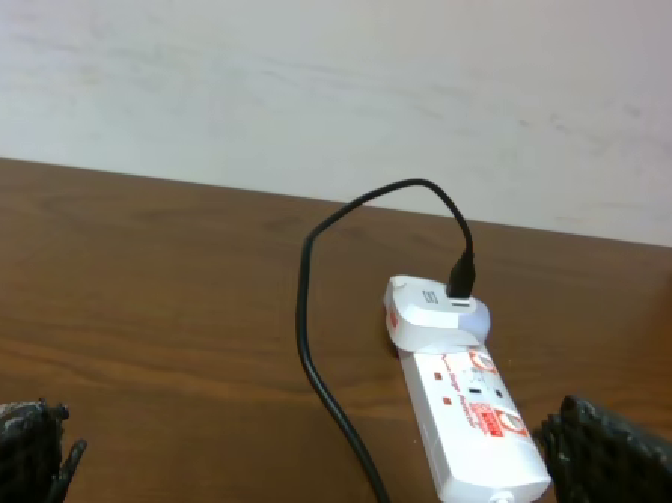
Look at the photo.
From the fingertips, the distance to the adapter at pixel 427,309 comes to two hundred sixty millimetres.
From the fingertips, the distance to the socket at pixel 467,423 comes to two hundred twenty-five millimetres.
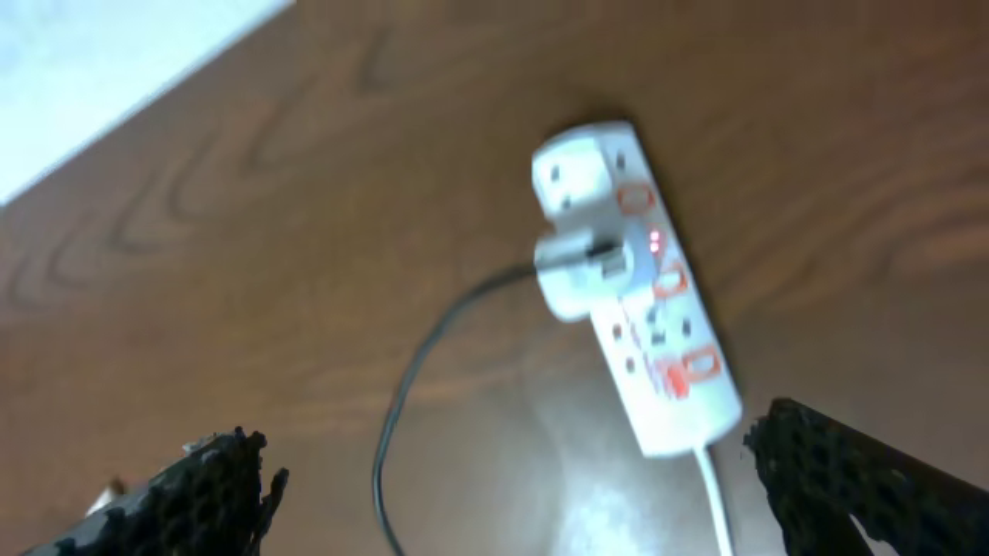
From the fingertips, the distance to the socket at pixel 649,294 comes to two hundred thirty-four millimetres.
